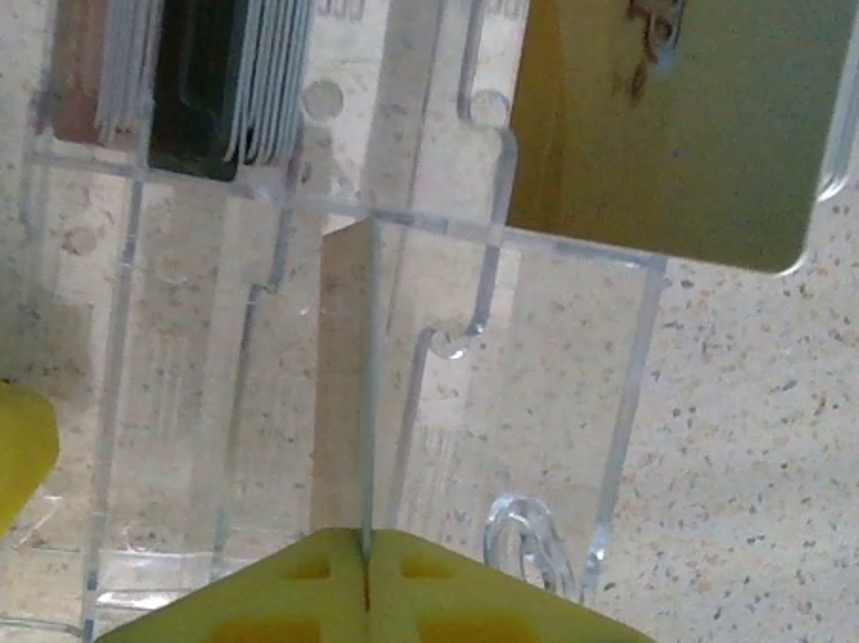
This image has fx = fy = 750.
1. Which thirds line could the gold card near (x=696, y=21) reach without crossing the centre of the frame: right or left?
right
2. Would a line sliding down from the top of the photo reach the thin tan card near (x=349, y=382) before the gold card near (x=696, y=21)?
no
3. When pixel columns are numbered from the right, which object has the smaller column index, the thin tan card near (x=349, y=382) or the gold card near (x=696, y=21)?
the gold card
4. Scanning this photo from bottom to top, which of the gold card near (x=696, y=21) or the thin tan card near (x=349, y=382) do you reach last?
the gold card
